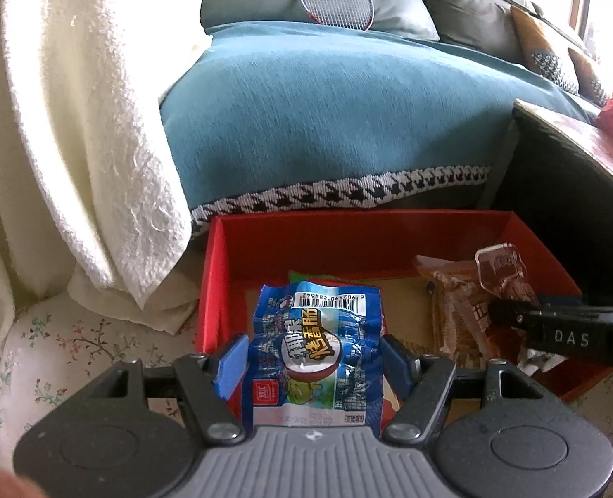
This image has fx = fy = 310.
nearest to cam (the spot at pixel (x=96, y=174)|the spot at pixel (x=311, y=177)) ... the spot at pixel (x=96, y=174)
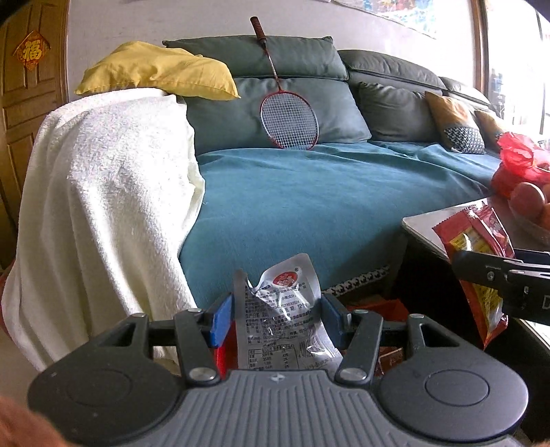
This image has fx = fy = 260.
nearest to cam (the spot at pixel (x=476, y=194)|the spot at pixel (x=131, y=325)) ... the spot at pixel (x=131, y=325)
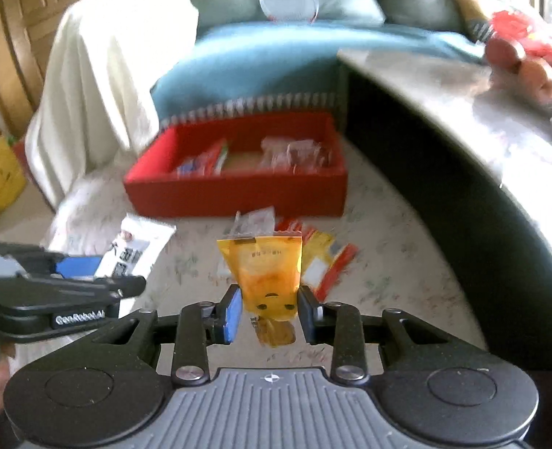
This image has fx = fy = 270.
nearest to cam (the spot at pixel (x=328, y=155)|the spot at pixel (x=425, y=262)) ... the spot at pixel (x=425, y=262)
